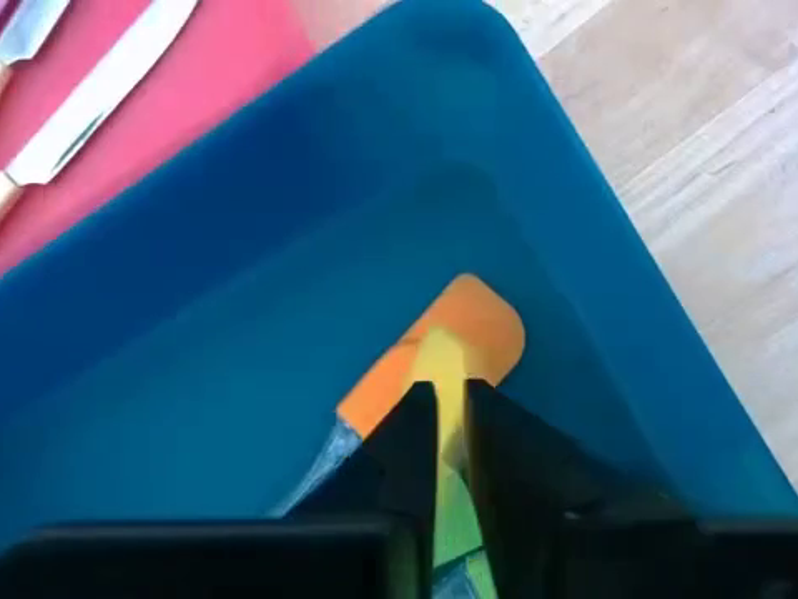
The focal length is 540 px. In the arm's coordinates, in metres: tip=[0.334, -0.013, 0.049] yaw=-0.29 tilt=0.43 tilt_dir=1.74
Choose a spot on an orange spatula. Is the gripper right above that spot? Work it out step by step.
Orange spatula: at (476, 320)
Where the gripper would land: (465, 373)
Error right in the picture ≈ 0.005 m
Error up in the picture ≈ 0.016 m
Picture right, in the arm's axes = (cos(yaw), sin(yaw)) = (cos(-0.29), sin(-0.29)) = (0.958, -0.286)
Picture up, in the arm's axes = (-sin(yaw), cos(yaw)) = (0.286, 0.958)
Move = error right × picture right + error up × picture up = 0.005 × (0.958, -0.286) + 0.016 × (0.286, 0.958) = (0.009, 0.014) m
Goal = tip + move = (0.334, -0.013) + (0.009, 0.014) = (0.343, 0.001) m
Length of the move = √(0.009² + 0.014²) = 0.017 m
Lined up (within 0.02 m)? 0.017 < 0.02, so yes
